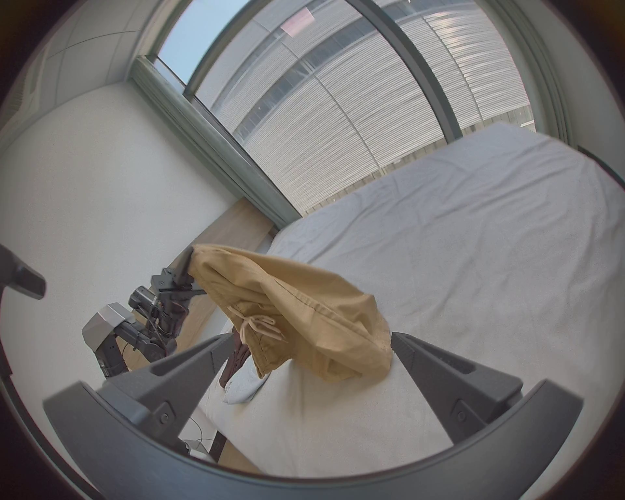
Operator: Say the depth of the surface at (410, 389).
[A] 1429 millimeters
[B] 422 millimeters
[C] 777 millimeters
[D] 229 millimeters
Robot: D
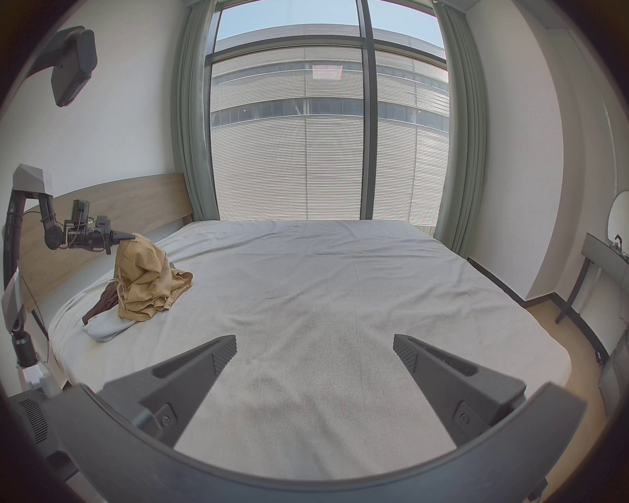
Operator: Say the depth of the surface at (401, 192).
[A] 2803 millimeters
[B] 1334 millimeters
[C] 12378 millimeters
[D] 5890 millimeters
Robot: B
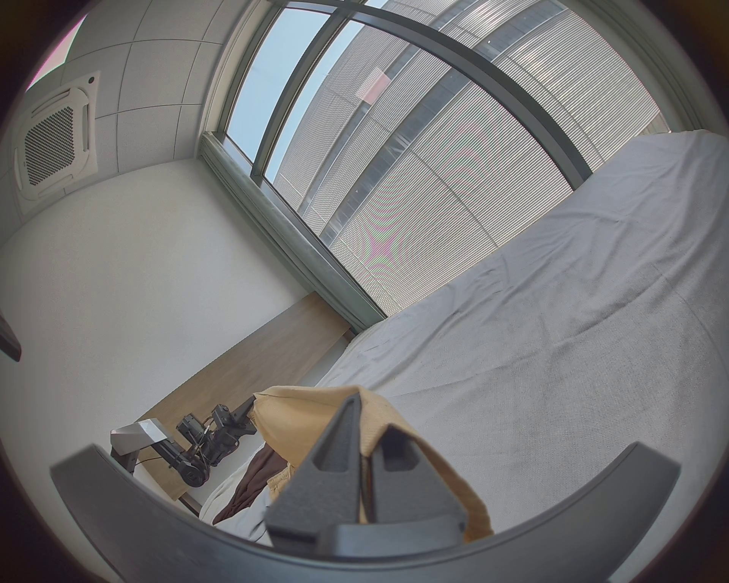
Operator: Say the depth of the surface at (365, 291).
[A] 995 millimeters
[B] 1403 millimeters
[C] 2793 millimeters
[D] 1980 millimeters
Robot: B
